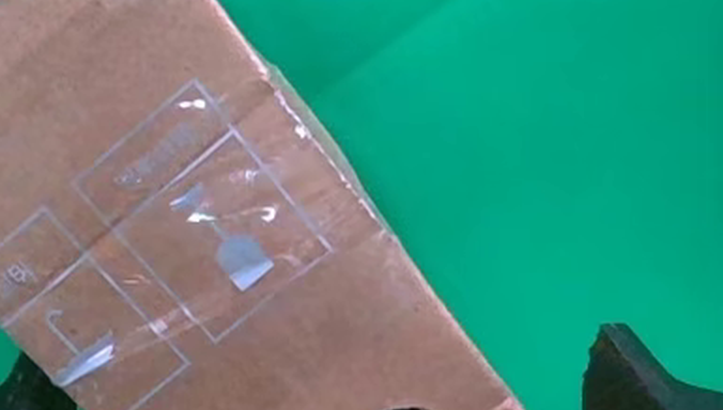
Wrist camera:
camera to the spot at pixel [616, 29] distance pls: Somewhere near 39 cm.
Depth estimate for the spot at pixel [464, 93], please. Approximately 38 cm.
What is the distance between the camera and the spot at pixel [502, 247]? Close to 40 cm.
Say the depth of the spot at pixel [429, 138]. Close to 38 cm.
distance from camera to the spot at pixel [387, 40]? It's 37 cm away.
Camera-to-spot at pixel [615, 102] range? The camera is 40 cm from the spot at pixel [615, 102].
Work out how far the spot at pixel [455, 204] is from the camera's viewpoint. The camera is 39 cm from the spot at pixel [455, 204].
